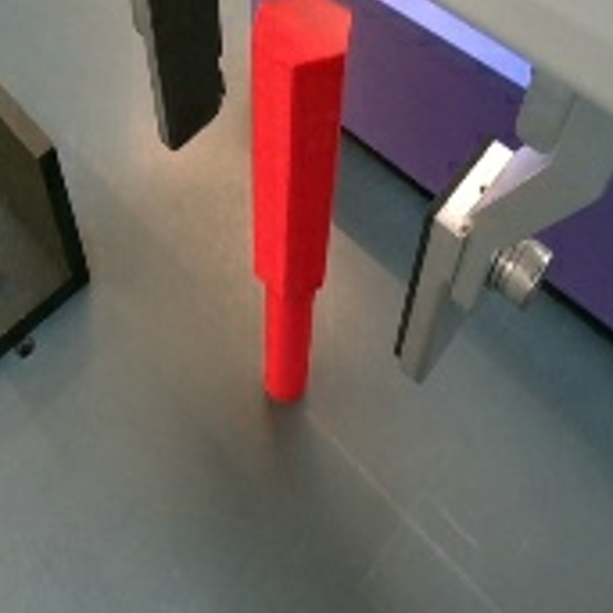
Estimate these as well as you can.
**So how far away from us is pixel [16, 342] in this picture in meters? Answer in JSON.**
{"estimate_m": 0.192}

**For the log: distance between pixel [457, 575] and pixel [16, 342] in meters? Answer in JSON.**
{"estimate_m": 0.158}

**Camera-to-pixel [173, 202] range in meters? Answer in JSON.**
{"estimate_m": 0.231}

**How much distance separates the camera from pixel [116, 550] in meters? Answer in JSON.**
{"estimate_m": 0.160}

